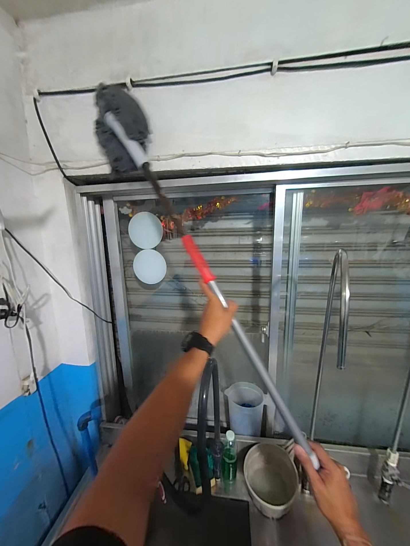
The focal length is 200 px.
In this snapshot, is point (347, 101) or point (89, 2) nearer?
point (347, 101)

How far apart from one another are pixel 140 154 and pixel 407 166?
31.19 inches

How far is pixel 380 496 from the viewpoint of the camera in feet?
2.123

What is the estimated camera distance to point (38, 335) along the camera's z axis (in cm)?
73.2

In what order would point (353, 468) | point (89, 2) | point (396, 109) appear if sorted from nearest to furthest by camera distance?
point (396, 109) < point (89, 2) < point (353, 468)

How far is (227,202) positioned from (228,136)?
0.217 meters

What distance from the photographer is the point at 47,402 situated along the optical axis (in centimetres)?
75.4

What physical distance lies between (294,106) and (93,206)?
30.33 inches

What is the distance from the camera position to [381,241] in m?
0.909

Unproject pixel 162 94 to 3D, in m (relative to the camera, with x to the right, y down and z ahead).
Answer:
(-0.130, -0.542, 0.596)

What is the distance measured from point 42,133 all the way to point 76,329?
0.711m

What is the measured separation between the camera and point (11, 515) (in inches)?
25.12

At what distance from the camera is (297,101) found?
55.9cm

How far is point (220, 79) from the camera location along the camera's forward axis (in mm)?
579

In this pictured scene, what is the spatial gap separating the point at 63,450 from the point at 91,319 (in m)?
0.544

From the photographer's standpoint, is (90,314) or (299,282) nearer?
(90,314)

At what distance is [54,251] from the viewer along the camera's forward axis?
0.740 metres

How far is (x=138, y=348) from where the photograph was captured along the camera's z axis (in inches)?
35.55

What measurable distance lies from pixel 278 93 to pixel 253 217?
0.423 metres

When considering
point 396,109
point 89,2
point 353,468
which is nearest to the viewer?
point 396,109

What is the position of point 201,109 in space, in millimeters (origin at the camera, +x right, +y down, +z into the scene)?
(-11, -499, 601)

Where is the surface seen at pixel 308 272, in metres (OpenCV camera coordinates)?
(0.481, -0.001, 0.917)
